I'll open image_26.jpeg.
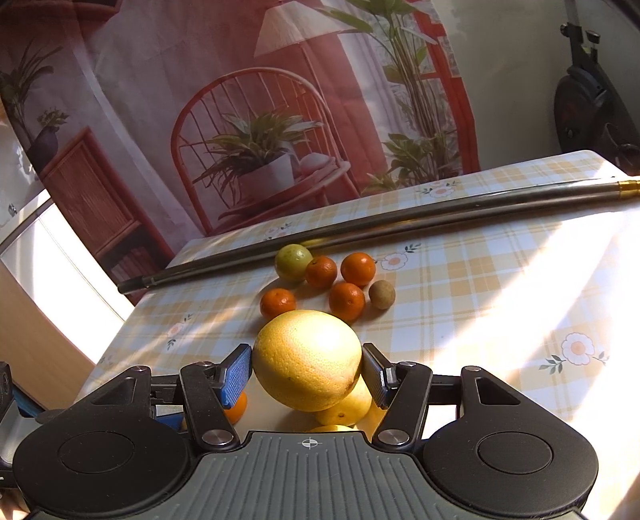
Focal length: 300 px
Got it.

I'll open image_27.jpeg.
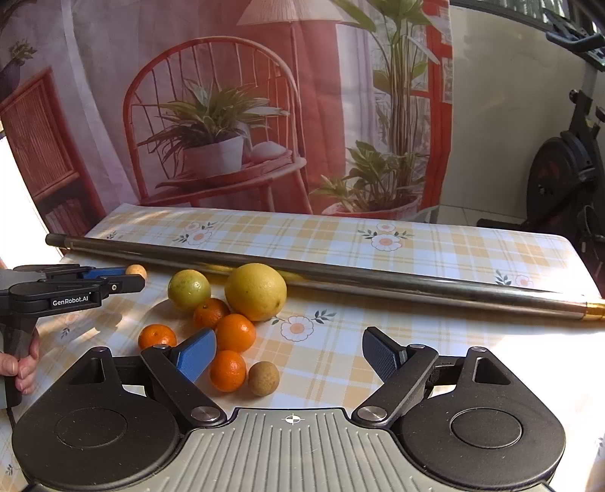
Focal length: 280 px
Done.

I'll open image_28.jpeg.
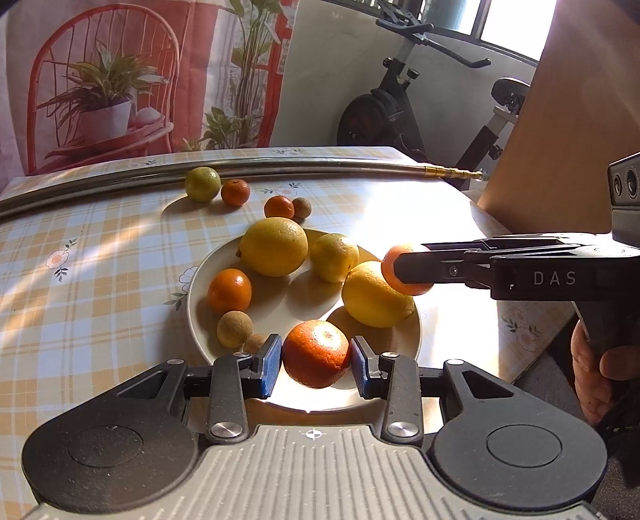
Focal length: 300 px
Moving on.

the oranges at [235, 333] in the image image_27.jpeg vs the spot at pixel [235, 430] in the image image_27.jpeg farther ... oranges at [235, 333] in the image image_27.jpeg
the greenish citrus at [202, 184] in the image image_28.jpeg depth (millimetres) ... 342
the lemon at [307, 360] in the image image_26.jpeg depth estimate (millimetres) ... 121
